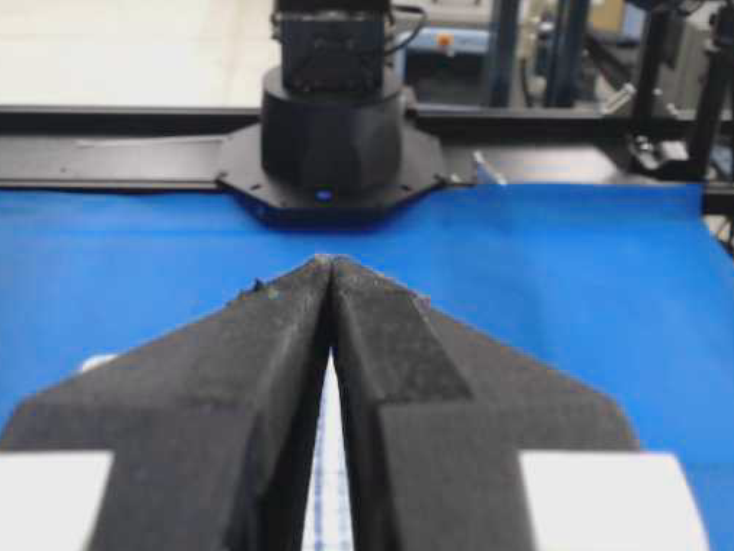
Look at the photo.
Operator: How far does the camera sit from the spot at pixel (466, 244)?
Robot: The camera is 0.739 m from the spot at pixel (466, 244).
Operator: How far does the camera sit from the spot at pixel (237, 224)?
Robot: The camera is 0.753 m from the spot at pixel (237, 224).
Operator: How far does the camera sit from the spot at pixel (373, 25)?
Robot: The camera is 0.694 m from the spot at pixel (373, 25).
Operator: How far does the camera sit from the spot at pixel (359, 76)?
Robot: The camera is 0.721 m from the spot at pixel (359, 76).
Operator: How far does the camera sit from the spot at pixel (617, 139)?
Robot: The camera is 0.918 m from the spot at pixel (617, 139).
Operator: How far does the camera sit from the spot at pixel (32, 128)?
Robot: The camera is 0.892 m from the spot at pixel (32, 128).
